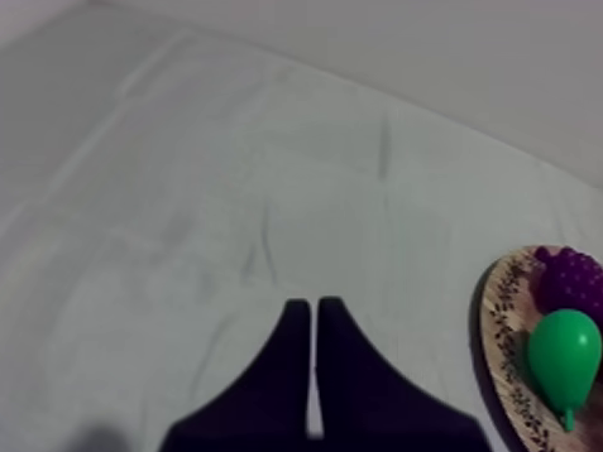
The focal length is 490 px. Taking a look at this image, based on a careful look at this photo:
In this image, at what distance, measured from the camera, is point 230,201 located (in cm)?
42.0

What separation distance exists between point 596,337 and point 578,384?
3.9cm

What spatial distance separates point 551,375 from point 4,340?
1.260ft

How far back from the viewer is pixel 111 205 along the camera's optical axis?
382 millimetres

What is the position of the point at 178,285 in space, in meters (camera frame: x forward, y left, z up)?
(0.343, 0.088, -0.043)

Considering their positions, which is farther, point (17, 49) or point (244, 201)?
point (17, 49)

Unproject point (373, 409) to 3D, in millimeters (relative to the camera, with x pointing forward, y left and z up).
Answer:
(72, -11, -29)

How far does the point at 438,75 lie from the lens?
0.628m

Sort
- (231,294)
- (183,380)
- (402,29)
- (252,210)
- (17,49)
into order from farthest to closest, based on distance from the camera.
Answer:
(402,29) → (17,49) → (252,210) → (231,294) → (183,380)

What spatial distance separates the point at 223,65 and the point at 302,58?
0.122 m

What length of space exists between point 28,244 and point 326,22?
0.472 meters

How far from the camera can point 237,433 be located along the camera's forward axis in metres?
0.066

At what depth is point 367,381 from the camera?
8.2cm

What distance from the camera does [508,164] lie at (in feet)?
2.011

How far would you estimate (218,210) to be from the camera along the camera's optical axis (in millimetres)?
407

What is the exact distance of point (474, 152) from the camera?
24.00 inches

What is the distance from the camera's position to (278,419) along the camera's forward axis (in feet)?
0.233

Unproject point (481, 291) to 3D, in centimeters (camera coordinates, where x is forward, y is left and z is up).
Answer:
(41.4, -16.0, -5.8)

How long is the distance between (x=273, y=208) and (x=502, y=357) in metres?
0.228

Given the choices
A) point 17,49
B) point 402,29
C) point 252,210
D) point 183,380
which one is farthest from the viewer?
point 402,29

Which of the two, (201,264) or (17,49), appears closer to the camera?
(201,264)

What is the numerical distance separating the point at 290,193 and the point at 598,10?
18.56 inches

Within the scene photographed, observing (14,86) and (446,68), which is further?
(446,68)
